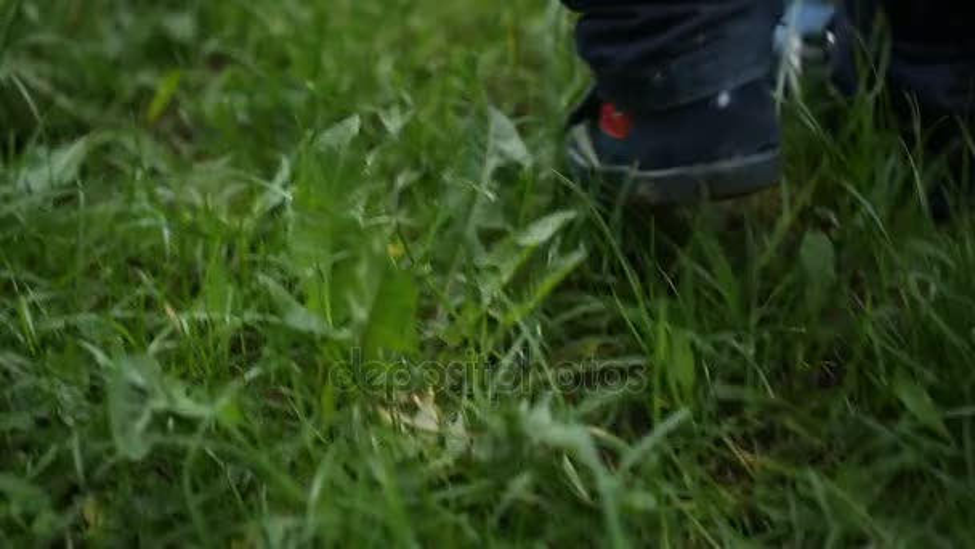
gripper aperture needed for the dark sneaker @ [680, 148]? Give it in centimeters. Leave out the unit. 5.7
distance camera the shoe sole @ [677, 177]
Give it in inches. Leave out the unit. 49.5
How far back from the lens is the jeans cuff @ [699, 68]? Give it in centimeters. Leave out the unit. 124.0
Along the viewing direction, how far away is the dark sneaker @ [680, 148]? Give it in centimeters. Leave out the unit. 125.5
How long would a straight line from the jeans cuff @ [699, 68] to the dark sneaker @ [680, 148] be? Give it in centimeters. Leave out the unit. 5.0
